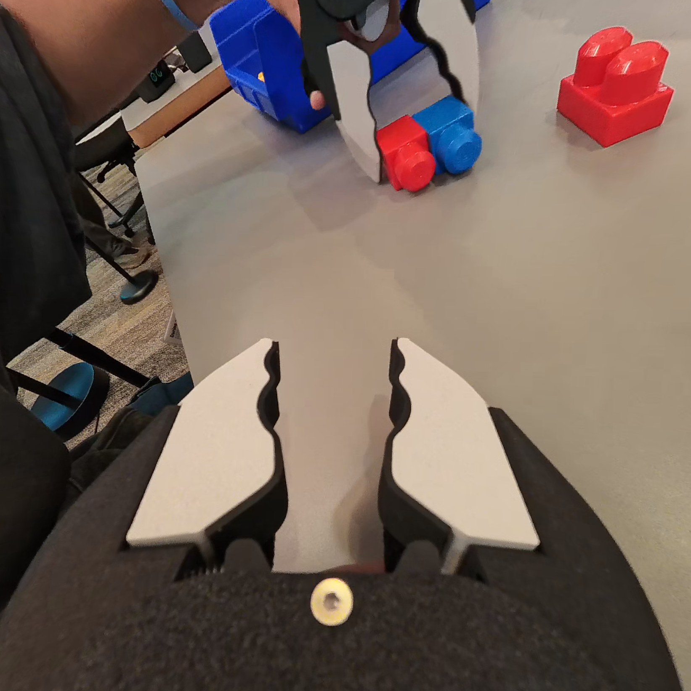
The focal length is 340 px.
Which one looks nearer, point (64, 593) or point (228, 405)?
point (64, 593)

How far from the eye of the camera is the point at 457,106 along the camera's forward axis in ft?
0.841

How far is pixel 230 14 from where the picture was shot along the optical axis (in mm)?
470

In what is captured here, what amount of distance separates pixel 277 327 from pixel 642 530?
21.3 cm

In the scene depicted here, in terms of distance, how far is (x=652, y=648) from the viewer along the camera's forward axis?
4.7 cm

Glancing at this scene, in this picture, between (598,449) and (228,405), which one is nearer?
(228,405)

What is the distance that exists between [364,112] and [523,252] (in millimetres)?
156

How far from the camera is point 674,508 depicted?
0.118 metres

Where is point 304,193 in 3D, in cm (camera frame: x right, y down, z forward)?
(-4.1, -14.5, 33.6)

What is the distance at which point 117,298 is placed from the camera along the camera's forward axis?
6.407 feet

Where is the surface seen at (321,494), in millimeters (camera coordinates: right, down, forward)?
(-13, 75, 164)

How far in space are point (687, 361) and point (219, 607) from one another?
0.616 feet

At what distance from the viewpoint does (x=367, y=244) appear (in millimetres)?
260

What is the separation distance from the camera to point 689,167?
197mm

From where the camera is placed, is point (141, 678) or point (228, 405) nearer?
point (141, 678)

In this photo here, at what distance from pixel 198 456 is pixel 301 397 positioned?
128mm

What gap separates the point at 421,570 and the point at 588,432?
0.122m

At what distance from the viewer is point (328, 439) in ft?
0.588

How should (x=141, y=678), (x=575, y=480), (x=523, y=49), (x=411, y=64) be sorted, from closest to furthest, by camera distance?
(x=141, y=678), (x=575, y=480), (x=523, y=49), (x=411, y=64)

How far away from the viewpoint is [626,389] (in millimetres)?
145

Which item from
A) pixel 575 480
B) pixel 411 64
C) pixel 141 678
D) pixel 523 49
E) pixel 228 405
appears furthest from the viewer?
pixel 411 64

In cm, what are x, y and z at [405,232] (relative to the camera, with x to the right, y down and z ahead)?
(4.2, -8.0, 25.2)

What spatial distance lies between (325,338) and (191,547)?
170 millimetres
